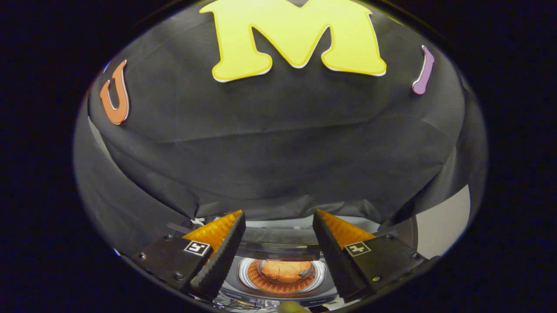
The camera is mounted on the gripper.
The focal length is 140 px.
For this image, determine the depth of point (216, 83). Answer: Around 23.8 centimetres.
For this image, determine the depth of point (304, 216). Answer: Around 93.8 centimetres.
For this image, determine the depth of point (173, 113). Answer: Around 28.2 centimetres.
For this image, determine the depth of point (260, 205). Answer: Around 89.2 centimetres.
